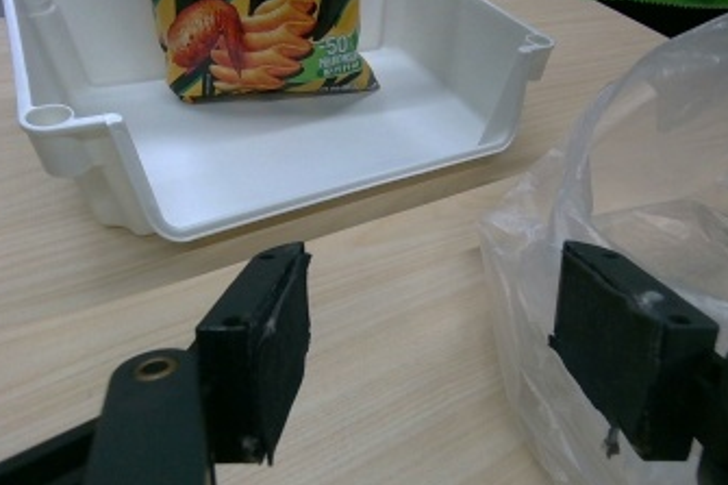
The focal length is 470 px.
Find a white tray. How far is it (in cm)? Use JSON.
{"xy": [185, 170], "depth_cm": 29.3}
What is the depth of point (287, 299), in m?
0.084
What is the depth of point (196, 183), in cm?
28.6
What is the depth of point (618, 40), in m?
0.558
